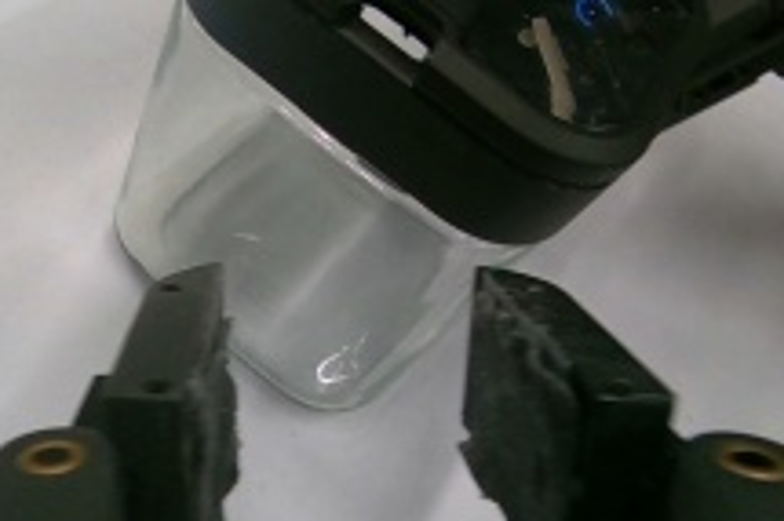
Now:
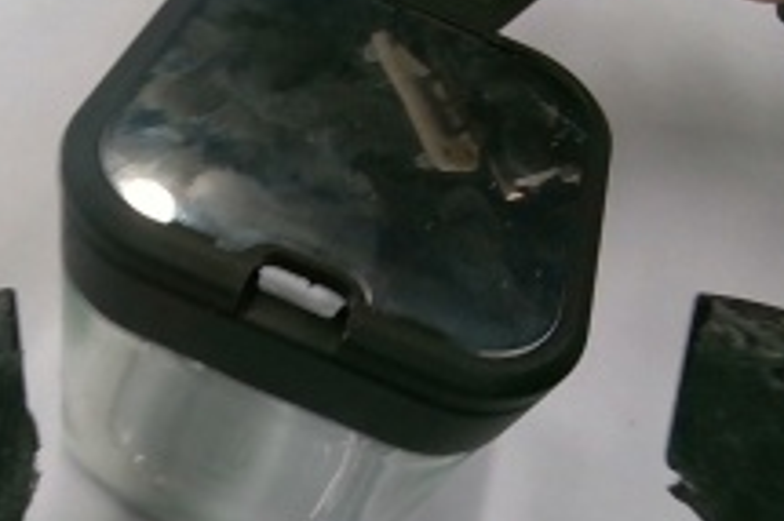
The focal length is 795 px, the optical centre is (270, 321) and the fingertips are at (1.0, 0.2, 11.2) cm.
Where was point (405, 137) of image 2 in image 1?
out of view
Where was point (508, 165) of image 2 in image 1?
[616, 7]
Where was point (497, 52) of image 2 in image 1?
out of view
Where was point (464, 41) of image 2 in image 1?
out of view
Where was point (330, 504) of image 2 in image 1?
[358, 334]
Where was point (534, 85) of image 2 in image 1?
out of view
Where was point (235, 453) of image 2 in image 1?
[286, 254]
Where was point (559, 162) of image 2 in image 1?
[657, 21]
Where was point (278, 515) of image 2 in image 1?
[303, 340]
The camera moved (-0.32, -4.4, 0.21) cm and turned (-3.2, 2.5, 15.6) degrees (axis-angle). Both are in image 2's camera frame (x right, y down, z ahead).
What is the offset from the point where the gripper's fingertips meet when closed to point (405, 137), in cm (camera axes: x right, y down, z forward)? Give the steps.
Match in image 1: out of view, so can't triangulate
Depth by eye ≈ 11.6 cm
Right of the camera = (x - centre x) * depth / focal length = (405 - 270) * 11.6 / 795 = 2.0 cm
Down from the camera = (y - centre y) * depth / focal length = (137 - 321) * 11.6 / 795 = -2.7 cm
From the fingertips = (right, down, depth) - fingertips = (2.0, -2.7, 11.6) - (1.0, 0.2, 11.2) = (1.0, -2.9, 0.4) cm
Between the fingers? no
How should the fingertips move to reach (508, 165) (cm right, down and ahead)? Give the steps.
Match in image 1: (616, 7)
Lens distortion: small
Corrected for the turn = (616, 7) rotated by (3.2, -2.5, -15.6) degrees = (481, -118)
Shift in y = -118 - 165 = -283 px
Pixels from centre = -118 - 321 = -439 px
Depth = (focal length * move down - pixels from centre * move ahead) / shift = (795 * (-4.4) - (-439) * 0.21) / (-283) = (-3498 - (-92.19)) / (-283) = -3405.81 / (-283) = 12.0 cm
Right of the camera = (x - centre x) * depth / focal length = (508 - 270) * 12.0 / 795 = 3.6 cm
Down from the camera = (y - centre y) * depth / focal length = (165 - 321) * 12.0 / 795 = -2.4 cm
From the fingertips = (right, down, depth) - fingertips = (3.6, -2.4, 12.0) - (1.0, 0.2, 11.2) = (2.6, -2.6, 0.8) cm
Between the fingers? no
